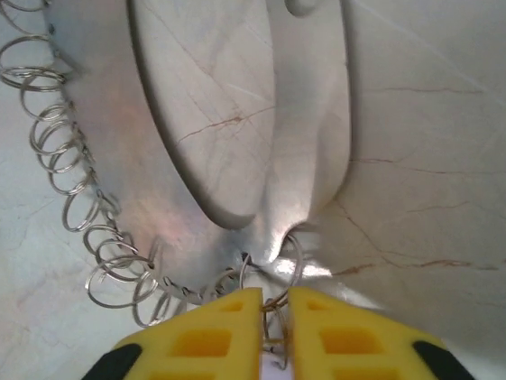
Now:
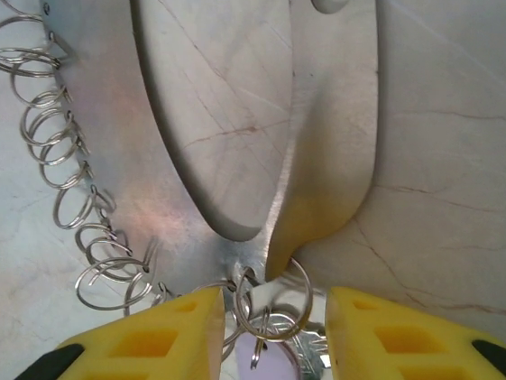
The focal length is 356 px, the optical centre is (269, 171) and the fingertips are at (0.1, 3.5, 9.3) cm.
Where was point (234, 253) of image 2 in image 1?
[231, 241]
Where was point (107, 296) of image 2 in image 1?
[114, 294]
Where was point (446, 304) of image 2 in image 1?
[417, 263]
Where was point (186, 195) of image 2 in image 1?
[185, 190]
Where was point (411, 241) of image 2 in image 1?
[383, 208]
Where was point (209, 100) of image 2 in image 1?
[198, 96]
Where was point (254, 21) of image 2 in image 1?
[234, 21]
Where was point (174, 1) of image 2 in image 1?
[163, 9]
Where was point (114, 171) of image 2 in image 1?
[118, 175]
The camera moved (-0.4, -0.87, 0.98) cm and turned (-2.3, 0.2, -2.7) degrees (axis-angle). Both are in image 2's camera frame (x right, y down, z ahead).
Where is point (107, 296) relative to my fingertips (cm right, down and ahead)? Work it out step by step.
Match in image 1: (114, 294)
Lens distortion: small
Corrected for the turn = (114, 294) rotated by (2.3, -0.2, 2.7) degrees = (109, 271)
Parallax in y = 271 − 296 = -25 px
Pixels from centre = 271 − 171 = 100 px
Depth = (focal length × move down − pixels from centre × move ahead) ÷ parallax = (356 × (-0.87) − 100 × 0.98) ÷ (-25) = (-309.72 − 98) ÷ (-25) = -407.72 ÷ (-25) = 16.3 cm
Right of the camera = (x − centre x) × depth ÷ focal length = (107 − 269) × 16.3 ÷ 356 = -7.4 cm
Down from the camera = (y − centre y) × depth ÷ focal length = (296 − 171) × 16.3 ÷ 356 = 5.7 cm
Offset = (right, down, depth) − fingertips = (-7.4, 5.7, 16.3) − (0.1, 3.5, 9.3) = (-7.5, 2.2, 7.0) cm
Would closing now pinch that exact spot? no
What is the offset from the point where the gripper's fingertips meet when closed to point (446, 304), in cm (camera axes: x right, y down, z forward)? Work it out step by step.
Match in image 1: (417, 263)
Lens distortion: small
Corrected for the turn = (417, 263) rotated by (2.3, -0.2, 2.7) degrees = (410, 255)
Parallax in y = 255 − 304 = -49 px
Pixels from centre = 255 − 171 = 84 px
Depth = (focal length × move down − pixels from centre × move ahead) ÷ parallax = (356 × (-0.87) − 84 × 0.98) ÷ (-49) = (-309.72 − 82.32) ÷ (-49) = -392.04 ÷ (-49) = 8.0 cm
Right of the camera = (x − centre x) × depth ÷ focal length = (446 − 269) × 8.0 ÷ 356 = 4.0 cm
Down from the camera = (y − centre y) × depth ÷ focal length = (304 − 171) × 8.0 ÷ 356 = 3.0 cm
Offset = (right, down, depth) − fingertips = (4.0, 3.0, 8.0) − (0.1, 3.5, 9.3) = (3.9, -0.5, -1.3) cm
Would closing now pinch that exact spot? maybe
